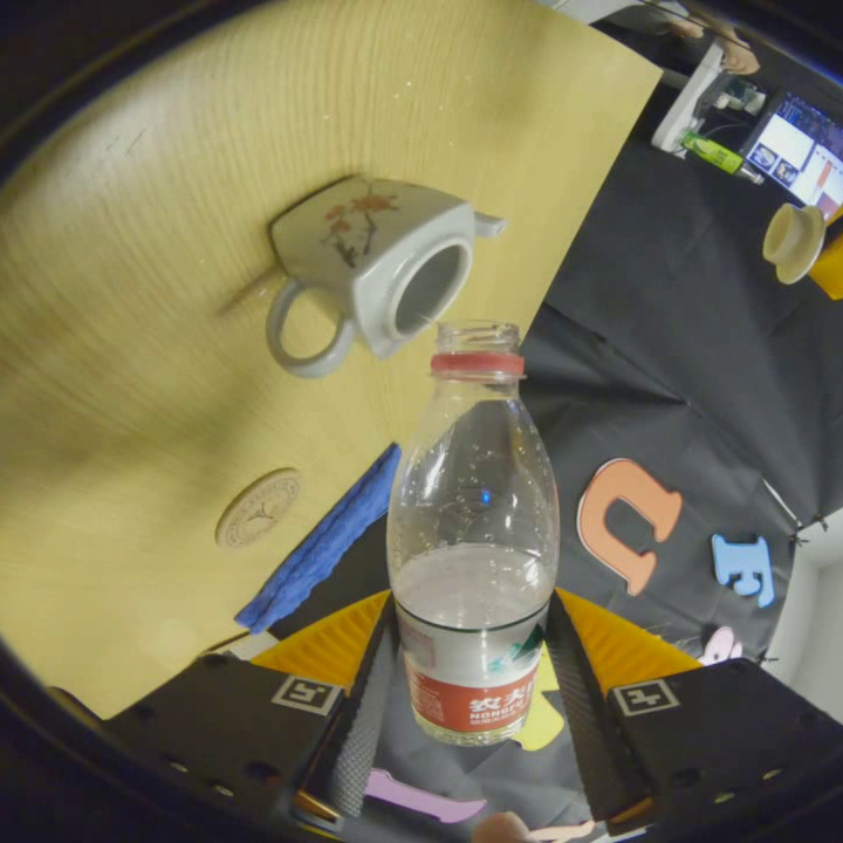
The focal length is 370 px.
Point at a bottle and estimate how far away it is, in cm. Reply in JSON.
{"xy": [473, 507], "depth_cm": 11.0}
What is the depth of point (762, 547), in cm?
93.8
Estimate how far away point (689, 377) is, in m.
0.92
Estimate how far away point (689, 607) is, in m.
0.74
